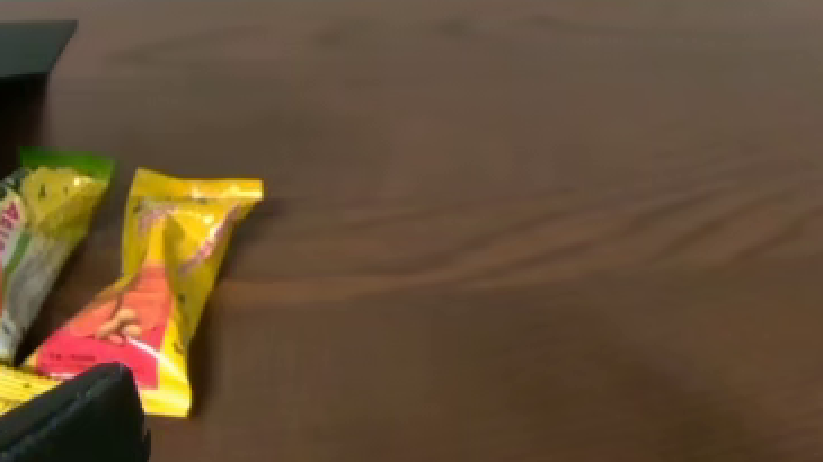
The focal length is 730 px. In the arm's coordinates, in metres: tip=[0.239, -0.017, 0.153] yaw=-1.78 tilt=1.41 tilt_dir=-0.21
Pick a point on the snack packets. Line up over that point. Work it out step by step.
Snack packets: at (154, 291)
Going straight down, the gripper lands: below the image
Offset right in the image ≈ -0.123 m
Offset up in the image ≈ 0.143 m
Image right, in the arm's axes = (cos(yaw), sin(yaw)) = (cos(-1.78), sin(-1.78)) = (-0.208, -0.978)
Image up, in the arm's axes = (-sin(yaw), cos(yaw)) = (0.978, -0.208)
Move = offset right × image right + offset up × image up = -0.123 × (-0.208, -0.978) + 0.143 × (0.978, -0.208) = (0.165, 0.091) m
New position = tip + move = (0.239, -0.017) + (0.165, 0.091) = (0.404, 0.074) m
Length of the move = √(0.165² + 0.091²) = 0.188 m
Already lined up (within 0.02 m)? 0.188 ≥ 0.02, so no
